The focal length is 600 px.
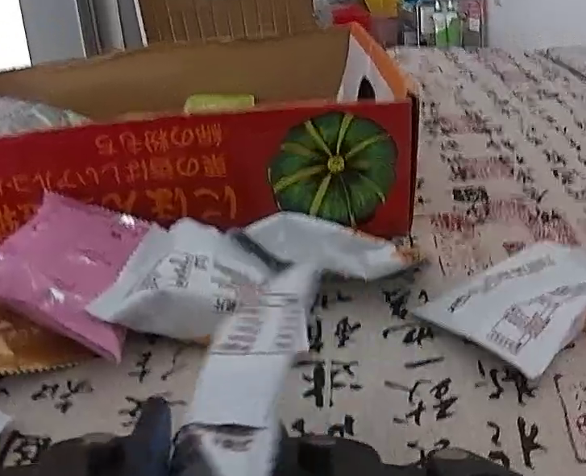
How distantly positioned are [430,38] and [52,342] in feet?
6.626

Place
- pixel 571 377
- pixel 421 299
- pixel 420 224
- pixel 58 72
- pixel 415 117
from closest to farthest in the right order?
pixel 571 377 < pixel 421 299 < pixel 415 117 < pixel 420 224 < pixel 58 72

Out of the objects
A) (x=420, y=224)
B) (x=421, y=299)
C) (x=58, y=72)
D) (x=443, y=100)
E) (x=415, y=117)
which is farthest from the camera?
(x=443, y=100)

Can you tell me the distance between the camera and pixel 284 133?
0.857ft

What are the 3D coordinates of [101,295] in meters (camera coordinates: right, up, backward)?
(-0.070, -0.021, -0.214)

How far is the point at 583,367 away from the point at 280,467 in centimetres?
15.1

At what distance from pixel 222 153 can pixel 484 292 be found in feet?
0.418

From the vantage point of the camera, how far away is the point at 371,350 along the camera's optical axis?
0.711ft

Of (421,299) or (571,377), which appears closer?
(571,377)

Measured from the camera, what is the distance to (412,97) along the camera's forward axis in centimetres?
26.0

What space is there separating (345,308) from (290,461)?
0.477 feet

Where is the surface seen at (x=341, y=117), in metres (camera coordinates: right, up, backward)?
(0.022, 0.053, -0.258)

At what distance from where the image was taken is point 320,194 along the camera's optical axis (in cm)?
27.7

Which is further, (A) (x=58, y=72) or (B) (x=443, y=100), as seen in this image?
(B) (x=443, y=100)

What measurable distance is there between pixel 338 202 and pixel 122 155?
0.333 feet

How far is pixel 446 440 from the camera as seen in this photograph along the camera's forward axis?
0.175 m

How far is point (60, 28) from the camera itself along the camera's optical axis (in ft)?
9.985

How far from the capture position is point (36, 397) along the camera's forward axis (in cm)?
19.8

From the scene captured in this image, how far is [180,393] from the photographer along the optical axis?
0.655 feet

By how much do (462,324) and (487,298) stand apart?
0.016 meters

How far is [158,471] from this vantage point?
0.096 m

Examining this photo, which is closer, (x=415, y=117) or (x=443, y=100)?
(x=415, y=117)

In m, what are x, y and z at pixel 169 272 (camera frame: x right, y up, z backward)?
(-0.044, -0.012, -0.211)
